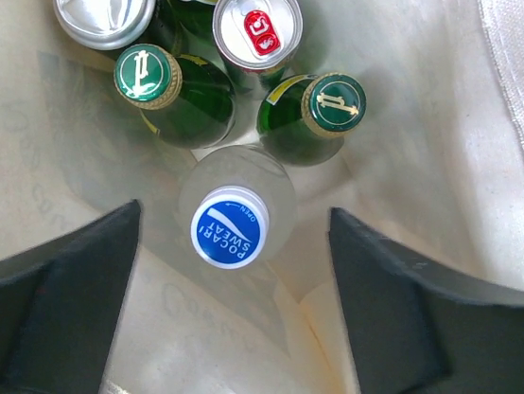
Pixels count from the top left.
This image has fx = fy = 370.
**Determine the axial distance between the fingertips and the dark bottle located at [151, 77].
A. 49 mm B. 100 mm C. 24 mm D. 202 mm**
A

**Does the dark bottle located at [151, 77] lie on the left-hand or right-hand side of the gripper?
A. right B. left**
B

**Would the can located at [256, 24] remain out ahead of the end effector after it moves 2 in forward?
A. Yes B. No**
A

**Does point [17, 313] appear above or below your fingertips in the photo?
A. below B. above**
A

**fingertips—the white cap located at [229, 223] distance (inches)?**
0.4 in

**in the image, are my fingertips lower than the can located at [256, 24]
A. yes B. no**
A

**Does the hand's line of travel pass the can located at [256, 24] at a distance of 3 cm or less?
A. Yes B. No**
A

